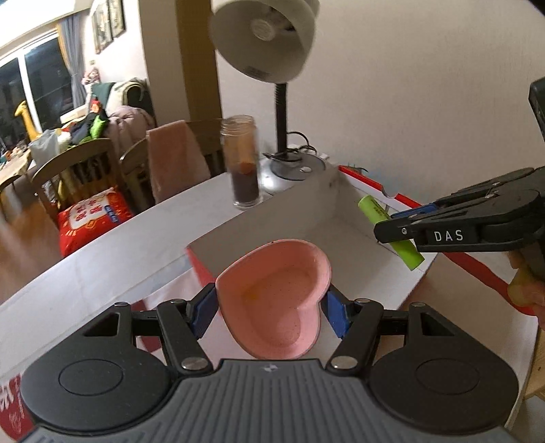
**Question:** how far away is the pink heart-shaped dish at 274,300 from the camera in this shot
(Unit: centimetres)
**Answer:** 14.6 cm

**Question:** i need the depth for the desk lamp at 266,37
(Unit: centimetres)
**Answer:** 27.5 cm

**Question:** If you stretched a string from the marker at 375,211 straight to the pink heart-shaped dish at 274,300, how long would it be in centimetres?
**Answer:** 13.0 cm

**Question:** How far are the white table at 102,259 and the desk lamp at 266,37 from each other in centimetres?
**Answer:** 46.8 cm

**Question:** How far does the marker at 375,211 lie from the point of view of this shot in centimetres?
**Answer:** 21.7 cm

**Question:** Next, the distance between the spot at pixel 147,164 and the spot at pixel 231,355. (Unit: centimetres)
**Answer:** 77.9 cm

